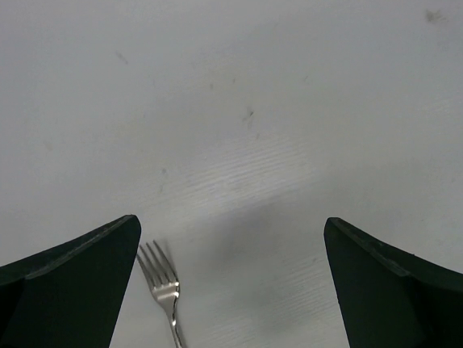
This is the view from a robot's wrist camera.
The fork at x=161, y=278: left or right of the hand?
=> left
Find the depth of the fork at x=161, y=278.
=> 11 in
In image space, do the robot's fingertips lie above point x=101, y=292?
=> yes
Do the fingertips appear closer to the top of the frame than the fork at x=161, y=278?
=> yes
